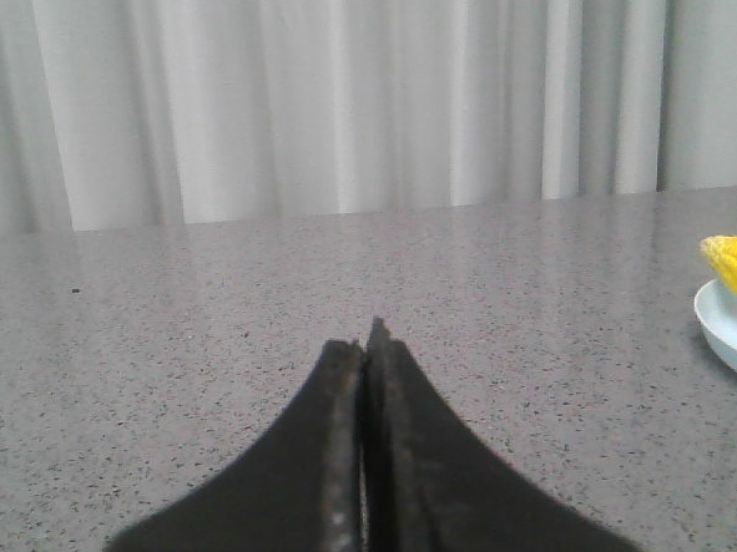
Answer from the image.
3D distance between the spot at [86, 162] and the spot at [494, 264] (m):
0.48
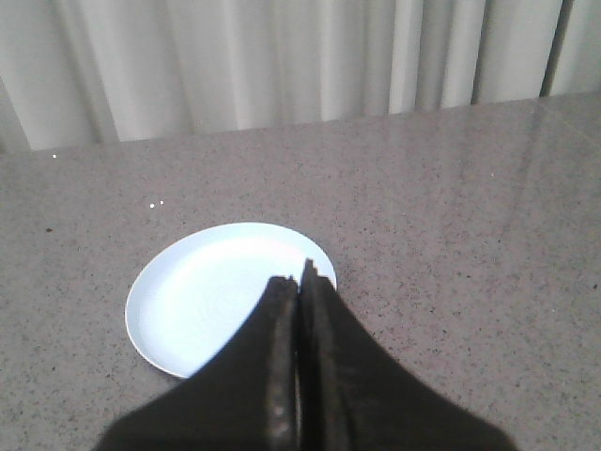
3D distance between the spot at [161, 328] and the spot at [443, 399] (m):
0.38
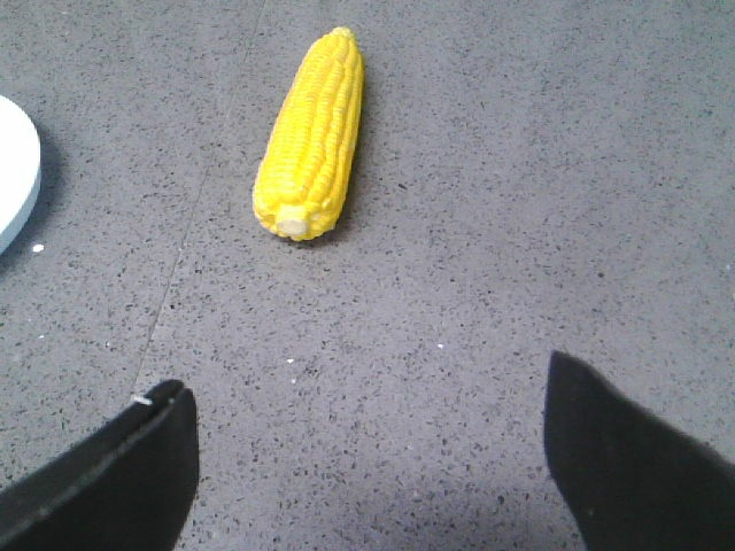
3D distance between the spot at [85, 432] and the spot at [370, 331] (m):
0.14
